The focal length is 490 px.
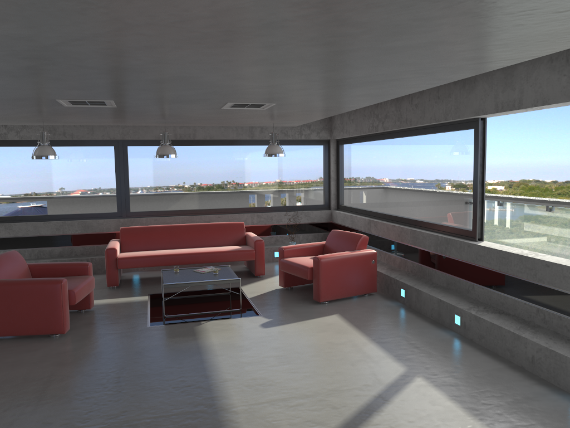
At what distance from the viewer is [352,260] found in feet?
23.0

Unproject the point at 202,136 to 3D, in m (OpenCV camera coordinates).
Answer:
(-1.62, -1.52, 9.66)

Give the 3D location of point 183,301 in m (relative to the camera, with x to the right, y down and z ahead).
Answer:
(-1.46, 1.26, 7.14)

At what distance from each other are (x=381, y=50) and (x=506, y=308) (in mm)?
3552

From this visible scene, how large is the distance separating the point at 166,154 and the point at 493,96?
4.83 metres

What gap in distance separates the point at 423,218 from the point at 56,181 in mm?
6616

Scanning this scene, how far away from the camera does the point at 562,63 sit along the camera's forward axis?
4.53 metres

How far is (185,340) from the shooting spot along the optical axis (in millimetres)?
5524

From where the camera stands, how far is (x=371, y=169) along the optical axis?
29.5 feet

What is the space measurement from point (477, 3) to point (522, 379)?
3.48 meters

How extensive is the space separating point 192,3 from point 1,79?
8.46ft

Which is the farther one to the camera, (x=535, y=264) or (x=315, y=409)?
(x=535, y=264)

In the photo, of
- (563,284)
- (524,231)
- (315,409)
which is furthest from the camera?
(524,231)

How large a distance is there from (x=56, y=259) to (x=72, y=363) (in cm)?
450

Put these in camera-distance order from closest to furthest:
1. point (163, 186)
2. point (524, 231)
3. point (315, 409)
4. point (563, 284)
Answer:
point (315, 409) → point (563, 284) → point (524, 231) → point (163, 186)

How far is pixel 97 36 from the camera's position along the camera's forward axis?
106 inches

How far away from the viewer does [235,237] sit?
29.9 ft

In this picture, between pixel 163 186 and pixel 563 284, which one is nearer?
pixel 563 284

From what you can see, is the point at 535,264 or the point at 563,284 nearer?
the point at 563,284

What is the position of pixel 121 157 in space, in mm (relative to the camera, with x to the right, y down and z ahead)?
(-3114, -1073, 9376)

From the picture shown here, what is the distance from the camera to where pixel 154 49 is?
3.02 meters

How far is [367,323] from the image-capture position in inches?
237

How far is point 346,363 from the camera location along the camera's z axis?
482cm
